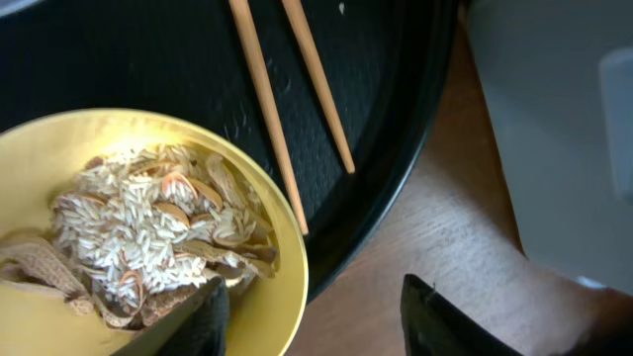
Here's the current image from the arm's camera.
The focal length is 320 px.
> What move do the gripper fingers need, in their own frame, to reach the yellow bowl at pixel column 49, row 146? Give it in inches.
left: 3.7 in; up: 1.3 in; forward: 1.4 in
> What move do the gripper fingers need, in their own frame, to reach the black tray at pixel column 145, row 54? Give it in inches.
left: 2.9 in; up: 2.3 in; forward: 3.0 in
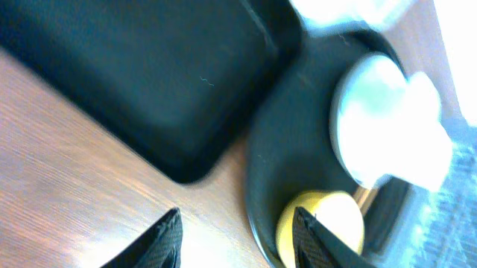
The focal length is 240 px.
> What move do the gripper fingers need, in their own frame, to reach the black tray at pixel column 168, row 66? Give it in inches.
left: 2.3 in; up: 1.3 in; forward: 5.4 in
